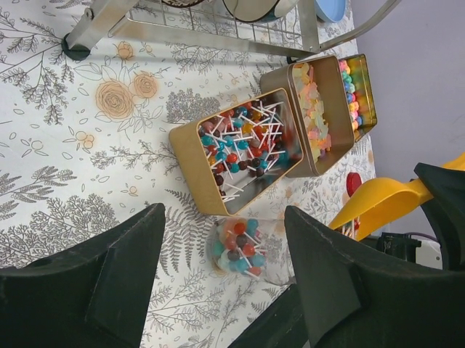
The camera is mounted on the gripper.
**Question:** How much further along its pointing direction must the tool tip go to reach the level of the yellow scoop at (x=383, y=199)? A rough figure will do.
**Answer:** About 8 centimetres

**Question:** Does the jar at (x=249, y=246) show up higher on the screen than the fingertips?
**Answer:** No

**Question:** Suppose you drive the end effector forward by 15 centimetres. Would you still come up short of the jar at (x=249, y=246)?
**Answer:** No

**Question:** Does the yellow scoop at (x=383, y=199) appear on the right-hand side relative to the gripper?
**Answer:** Yes

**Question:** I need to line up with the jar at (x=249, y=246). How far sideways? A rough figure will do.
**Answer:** Right 3 centimetres

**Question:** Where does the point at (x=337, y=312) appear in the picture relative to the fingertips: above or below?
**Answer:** Below

